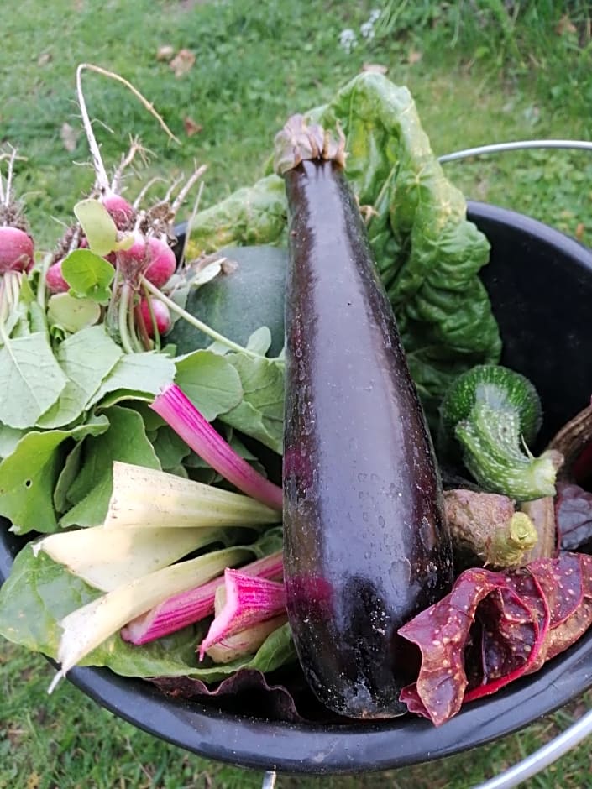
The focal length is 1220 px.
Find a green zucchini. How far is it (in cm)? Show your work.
Position in the image: (499, 431)
Edges: (467, 371), (534, 497)
Span in the image = sqrt((534 - 467)**2 + (497 - 371)**2) = 143 px
Actual span ~ 6.8 cm
Distance from the camera = focal length * actual span / span in the image = 1220 * 6.8 / 143 = 58.0 cm
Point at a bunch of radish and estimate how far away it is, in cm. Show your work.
Position in the image: (126, 240)
Edges: (101, 69), (138, 348)
Span in the image = sqrt((138 - 101)**2 + (348 - 69)**2) = 281 px
Actual span ~ 13.5 cm
Distance from the camera = focal length * actual span / span in the image = 1220 * 13.5 / 281 = 58.6 cm
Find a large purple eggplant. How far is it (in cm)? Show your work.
Position in the image: (351, 451)
Edges: (317, 128), (376, 716)
Span in the image = sqrt((376 - 317)**2 + (716 - 128)**2) = 591 px
Actual span ~ 23.9 cm
Distance from the camera = focal length * actual span / span in the image = 1220 * 23.9 / 591 = 49.3 cm
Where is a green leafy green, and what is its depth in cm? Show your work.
Position in the image: (394, 228)
Edges: (311, 112), (492, 359)
Span in the image = sqrt((492 - 311)**2 + (359 - 112)**2) = 306 px
Actual span ~ 16.3 cm
Distance from the camera = focal length * actual span / span in the image = 1220 * 16.3 / 306 = 65.0 cm
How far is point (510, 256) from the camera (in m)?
0.627
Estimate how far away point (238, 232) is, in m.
0.673
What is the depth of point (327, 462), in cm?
49.0
